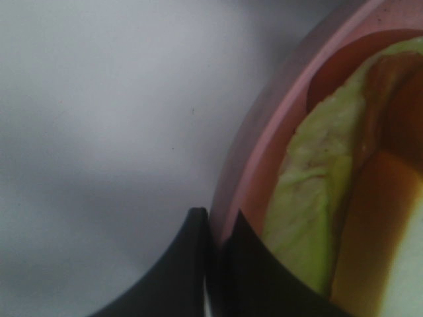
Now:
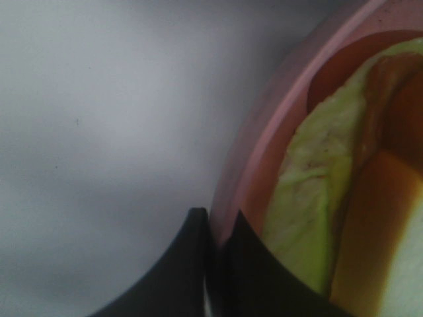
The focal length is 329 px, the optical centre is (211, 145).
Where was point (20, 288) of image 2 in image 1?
[132, 249]
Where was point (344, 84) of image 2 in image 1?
moved
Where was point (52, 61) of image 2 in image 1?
[182, 55]
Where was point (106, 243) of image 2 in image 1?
hidden
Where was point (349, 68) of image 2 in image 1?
moved
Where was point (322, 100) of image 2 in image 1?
moved
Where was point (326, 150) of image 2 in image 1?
moved
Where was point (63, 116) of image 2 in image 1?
[184, 103]
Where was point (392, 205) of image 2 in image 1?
moved
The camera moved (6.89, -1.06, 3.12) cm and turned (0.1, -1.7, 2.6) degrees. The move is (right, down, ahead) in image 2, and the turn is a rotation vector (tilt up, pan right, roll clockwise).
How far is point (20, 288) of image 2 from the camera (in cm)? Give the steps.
Match in image 1: (132, 249)
Lens distortion: small
Without the rotation = (132, 249) rotated by (-0.1, 1.7, -2.6) degrees = (147, 252)
Parallax in x = 147 - 20 = 127 px
Pixels from centre = 147 - 211 = -64 px
Depth = (focal length * move right - pixels from centre * move ahead) / parallax = (329 * 6.89 - (-64) * 3.12) / 127 = (2266.81 - (-199.68)) / 127 = 2466.49 / 127 = 19.4 cm
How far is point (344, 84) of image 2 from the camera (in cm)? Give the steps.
Match in image 1: it moved, so can't triangulate
Depth by eye ~ 11.3 cm
